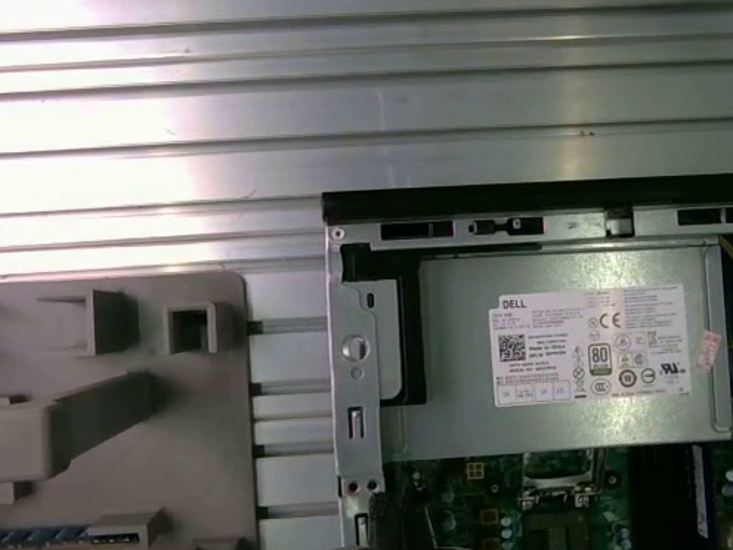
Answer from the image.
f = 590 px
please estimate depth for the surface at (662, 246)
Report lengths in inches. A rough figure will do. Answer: The surface at (662, 246) sits about 9 inches away.
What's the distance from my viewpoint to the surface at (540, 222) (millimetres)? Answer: Close to 218 millimetres.
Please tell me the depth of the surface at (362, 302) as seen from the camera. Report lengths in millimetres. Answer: About 211 millimetres from the camera.
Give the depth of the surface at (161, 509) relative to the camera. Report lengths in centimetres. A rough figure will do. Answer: Approximately 37 centimetres.
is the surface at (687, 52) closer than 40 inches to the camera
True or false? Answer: true
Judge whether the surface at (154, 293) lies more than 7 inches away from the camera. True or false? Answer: true
